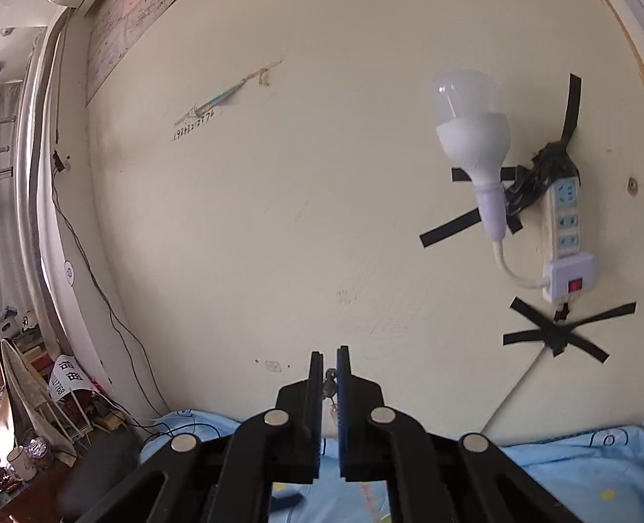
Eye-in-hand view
Operator: Is it more than 60 centimetres from the camera to the spot at pixel (379, 130)? (yes/no)
Robot: no
Operator: i need the depth for the spot at pixel (276, 41)
(in centimetres) Leave out the unit.
Robot: 38.5
Operator: Tell me how far into the scene the bulb at pixel (468, 115) sits, measured from the camera. (in centimetres) Leave out the unit.
Robot: 22.3
Operator: What is the true 3D distance from the bulb at pixel (468, 115) to the spot at pixel (396, 49), in centimetres? Leave out the unit.
Robot: 18.7
Operator: How far does the spot at pixel (280, 275) lie from the point of view of this shot, in centimetres? Leave out the unit.
Robot: 48.7
Operator: is the camera less than 50 centimetres away from the spot at pixel (392, 278)
(yes/no)
Robot: yes
Operator: Need to know the nearer one: the spot at pixel (438, 174) or the spot at pixel (551, 185).
Robot: spot at pixel (551, 185)
